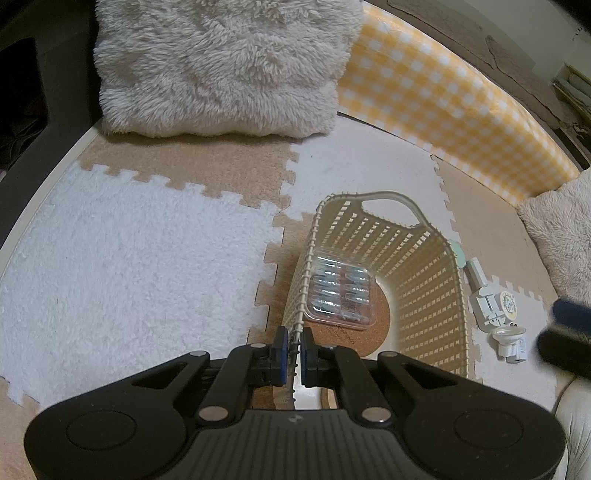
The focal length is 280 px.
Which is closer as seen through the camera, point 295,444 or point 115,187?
point 295,444

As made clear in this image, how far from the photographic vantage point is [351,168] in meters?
0.392

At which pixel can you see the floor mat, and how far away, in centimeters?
(129, 259), 23.7 centimeters

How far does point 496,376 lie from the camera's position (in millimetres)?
289

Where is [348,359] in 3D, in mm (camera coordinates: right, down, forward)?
(19, 32, 92)

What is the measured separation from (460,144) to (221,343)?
57.6 cm

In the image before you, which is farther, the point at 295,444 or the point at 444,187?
the point at 444,187

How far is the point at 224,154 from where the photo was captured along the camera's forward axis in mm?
336

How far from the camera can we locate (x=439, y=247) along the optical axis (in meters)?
0.235

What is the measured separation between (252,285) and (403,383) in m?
0.205

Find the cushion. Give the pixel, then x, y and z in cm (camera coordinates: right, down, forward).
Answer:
(222,63), at (-8.0, -23.2, 24.0)

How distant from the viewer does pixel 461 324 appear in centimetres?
19.2

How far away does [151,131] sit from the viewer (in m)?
0.290

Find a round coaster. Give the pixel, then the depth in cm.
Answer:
(371, 339), 25.7 cm

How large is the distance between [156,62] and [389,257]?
34.4cm

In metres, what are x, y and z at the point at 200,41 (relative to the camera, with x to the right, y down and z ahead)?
(-0.102, -0.249, 0.211)

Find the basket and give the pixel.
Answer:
[417, 259]

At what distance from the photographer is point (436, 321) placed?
0.225 meters

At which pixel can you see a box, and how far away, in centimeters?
(340,292), 25.4 centimeters

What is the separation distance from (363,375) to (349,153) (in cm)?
40.2

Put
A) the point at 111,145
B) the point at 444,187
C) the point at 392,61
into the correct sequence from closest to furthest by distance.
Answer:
the point at 111,145 < the point at 392,61 < the point at 444,187

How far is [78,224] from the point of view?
23.4 cm

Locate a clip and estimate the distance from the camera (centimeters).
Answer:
(488, 295), 32.6 centimeters
